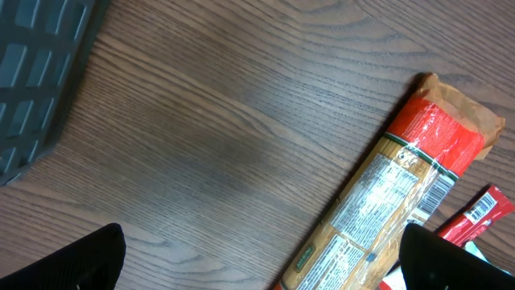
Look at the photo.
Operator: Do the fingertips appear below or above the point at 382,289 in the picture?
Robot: Above
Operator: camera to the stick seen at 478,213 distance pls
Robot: 10.4 in
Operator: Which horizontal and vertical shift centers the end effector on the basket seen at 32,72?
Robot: Left 5.6 in / up 1.6 in
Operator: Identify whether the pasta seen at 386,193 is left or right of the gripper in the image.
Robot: Right
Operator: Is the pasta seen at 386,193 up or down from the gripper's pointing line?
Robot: Down
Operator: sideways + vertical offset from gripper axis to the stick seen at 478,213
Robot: Right 8.9 in / down 4.2 in
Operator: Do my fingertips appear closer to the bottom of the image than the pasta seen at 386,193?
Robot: Yes
